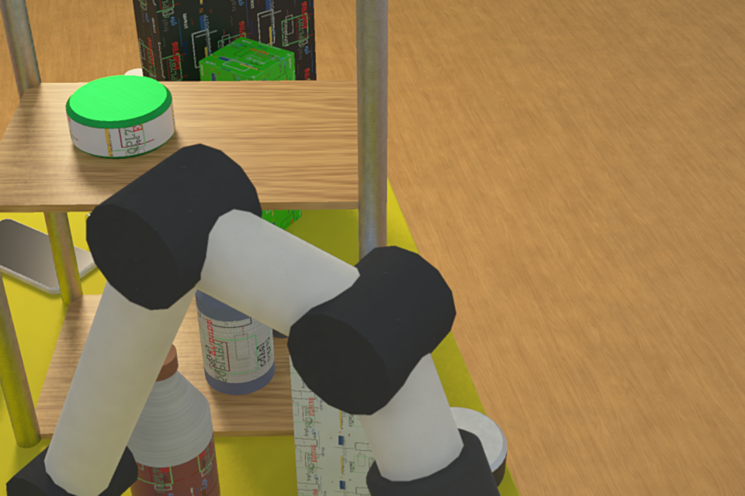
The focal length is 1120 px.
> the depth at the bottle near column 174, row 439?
The depth of the bottle near column 174, row 439 is 0.79 metres.
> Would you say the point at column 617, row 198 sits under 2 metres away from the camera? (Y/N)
N
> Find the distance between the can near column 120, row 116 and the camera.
Looking through the camera, the can near column 120, row 116 is about 0.88 metres away.
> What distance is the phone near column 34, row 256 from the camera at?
The phone near column 34, row 256 has a depth from the camera of 1.19 metres.
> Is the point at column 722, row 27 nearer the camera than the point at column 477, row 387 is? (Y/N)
N
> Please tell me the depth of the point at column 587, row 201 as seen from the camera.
From the lens, the point at column 587, row 201 is about 2.51 metres away.
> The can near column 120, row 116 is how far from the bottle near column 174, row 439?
A straight line from the bottle near column 174, row 439 to the can near column 120, row 116 would be 0.26 metres long.
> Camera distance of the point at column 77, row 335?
Along the camera's viewing axis, the point at column 77, row 335 is 1.09 metres out.
